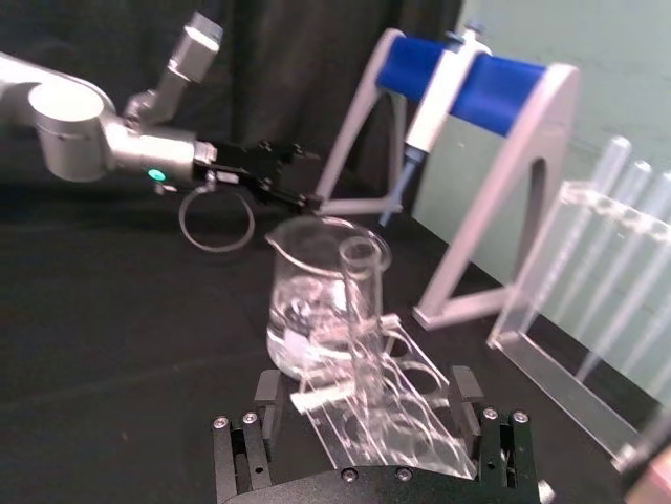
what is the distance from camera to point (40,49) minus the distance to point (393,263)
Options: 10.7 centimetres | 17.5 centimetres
10.7 centimetres

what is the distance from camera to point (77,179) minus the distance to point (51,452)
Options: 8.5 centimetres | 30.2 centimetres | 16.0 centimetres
16.0 centimetres

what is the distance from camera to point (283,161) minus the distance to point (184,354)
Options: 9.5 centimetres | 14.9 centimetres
14.9 centimetres

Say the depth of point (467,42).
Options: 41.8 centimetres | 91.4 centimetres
41.8 centimetres

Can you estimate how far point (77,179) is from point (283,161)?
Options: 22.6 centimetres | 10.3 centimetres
22.6 centimetres

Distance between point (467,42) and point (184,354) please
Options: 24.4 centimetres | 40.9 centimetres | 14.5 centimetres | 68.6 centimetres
40.9 centimetres

